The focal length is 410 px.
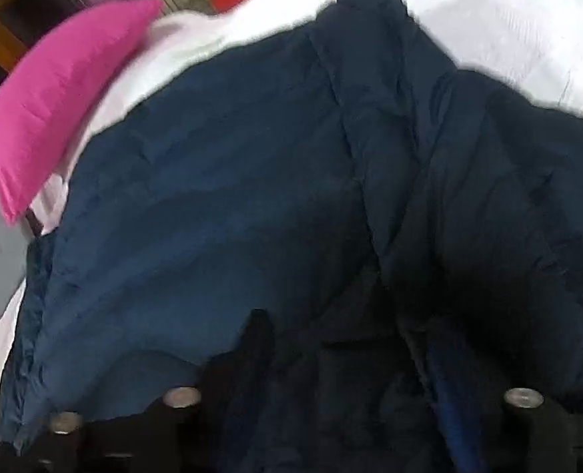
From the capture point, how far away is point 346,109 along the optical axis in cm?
18.8

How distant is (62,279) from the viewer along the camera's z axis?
276 mm

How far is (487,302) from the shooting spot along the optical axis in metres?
0.123

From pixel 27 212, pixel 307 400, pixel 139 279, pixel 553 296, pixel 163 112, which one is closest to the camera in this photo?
pixel 553 296

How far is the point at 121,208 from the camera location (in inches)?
9.81

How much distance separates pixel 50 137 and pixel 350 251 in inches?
22.17

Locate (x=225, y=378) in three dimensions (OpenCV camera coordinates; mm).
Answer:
(-15, 31, 86)

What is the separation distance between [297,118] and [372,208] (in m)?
0.078

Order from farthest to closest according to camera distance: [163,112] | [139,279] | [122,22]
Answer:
[122,22], [163,112], [139,279]

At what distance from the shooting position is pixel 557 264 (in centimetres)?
11.4

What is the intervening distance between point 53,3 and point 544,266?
3.898 feet

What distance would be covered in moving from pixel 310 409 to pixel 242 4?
0.616 metres

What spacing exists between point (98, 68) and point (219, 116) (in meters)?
0.412

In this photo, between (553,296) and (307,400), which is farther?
(307,400)

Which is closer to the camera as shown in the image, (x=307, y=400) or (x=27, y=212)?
(x=307, y=400)

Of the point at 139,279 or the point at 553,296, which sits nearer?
the point at 553,296

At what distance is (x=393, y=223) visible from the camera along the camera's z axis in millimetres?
153

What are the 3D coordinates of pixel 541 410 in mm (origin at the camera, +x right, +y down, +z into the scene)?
(48, 36, 65)

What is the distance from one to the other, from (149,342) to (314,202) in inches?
4.07

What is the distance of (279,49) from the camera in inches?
9.83

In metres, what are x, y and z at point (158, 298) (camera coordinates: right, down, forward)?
(-0.066, 0.031, 0.194)

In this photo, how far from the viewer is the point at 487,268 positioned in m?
0.126

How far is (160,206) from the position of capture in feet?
0.745
